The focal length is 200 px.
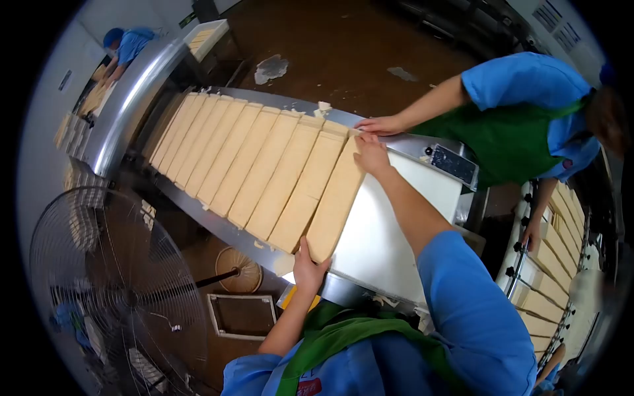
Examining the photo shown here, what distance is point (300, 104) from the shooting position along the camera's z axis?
66.9 cm

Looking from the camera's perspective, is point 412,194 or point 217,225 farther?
point 217,225

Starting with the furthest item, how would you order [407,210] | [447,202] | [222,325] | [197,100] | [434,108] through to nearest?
[222,325]
[197,100]
[447,202]
[434,108]
[407,210]

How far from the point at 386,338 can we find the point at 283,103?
2.450ft

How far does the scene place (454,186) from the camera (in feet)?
1.806

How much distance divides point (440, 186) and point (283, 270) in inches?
20.97

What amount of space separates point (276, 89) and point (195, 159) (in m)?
1.550

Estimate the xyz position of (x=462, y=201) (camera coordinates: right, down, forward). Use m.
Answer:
(1.135, 0.029, 1.451)

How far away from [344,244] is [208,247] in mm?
1283

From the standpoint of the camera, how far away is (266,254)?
22.31 inches

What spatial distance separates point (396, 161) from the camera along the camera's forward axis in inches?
24.52

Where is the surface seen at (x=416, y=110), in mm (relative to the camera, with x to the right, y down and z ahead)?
(242, -237, 478)

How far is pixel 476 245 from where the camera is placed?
1.138 m

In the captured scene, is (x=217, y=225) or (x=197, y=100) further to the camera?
(x=197, y=100)

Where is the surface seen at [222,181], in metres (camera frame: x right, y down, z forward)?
(-0.335, -0.051, 0.588)

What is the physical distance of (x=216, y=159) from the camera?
0.610 metres

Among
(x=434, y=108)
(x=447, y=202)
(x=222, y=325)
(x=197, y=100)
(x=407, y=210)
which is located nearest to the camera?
(x=407, y=210)

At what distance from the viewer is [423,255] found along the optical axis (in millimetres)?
280

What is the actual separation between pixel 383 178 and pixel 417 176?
22.9 cm

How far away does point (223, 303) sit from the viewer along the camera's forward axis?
1403 millimetres

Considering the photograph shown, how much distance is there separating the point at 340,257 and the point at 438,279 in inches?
13.75

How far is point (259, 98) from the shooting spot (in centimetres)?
72.1

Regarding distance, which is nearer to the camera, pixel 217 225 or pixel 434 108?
pixel 434 108
